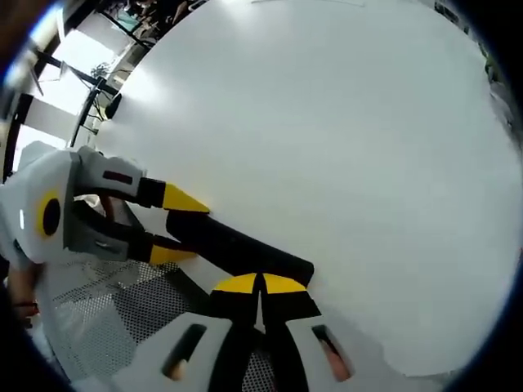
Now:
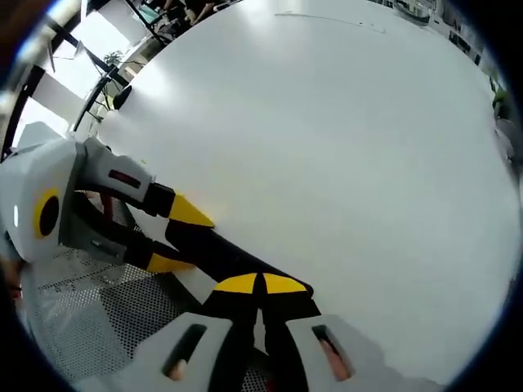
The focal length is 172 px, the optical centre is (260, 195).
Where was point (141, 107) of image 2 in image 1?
[133, 112]
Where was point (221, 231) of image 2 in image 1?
[216, 216]
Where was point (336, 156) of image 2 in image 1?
[325, 131]
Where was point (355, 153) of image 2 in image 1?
[345, 127]
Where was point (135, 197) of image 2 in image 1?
[129, 192]
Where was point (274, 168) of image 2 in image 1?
[264, 151]
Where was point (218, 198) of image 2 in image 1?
[213, 187]
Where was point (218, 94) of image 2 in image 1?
[204, 87]
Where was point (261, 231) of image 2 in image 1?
[256, 214]
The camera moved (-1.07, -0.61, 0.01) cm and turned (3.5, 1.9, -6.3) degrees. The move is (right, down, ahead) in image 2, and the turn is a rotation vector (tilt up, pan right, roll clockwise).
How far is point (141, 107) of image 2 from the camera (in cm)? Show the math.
Same point in image 1: (133, 112)
Lens distortion: too large to triangulate
Depth ≈ 29.1 cm
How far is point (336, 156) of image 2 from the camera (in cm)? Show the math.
Same point in image 1: (325, 131)
Lens distortion: too large to triangulate
Depth ≈ 14.3 cm
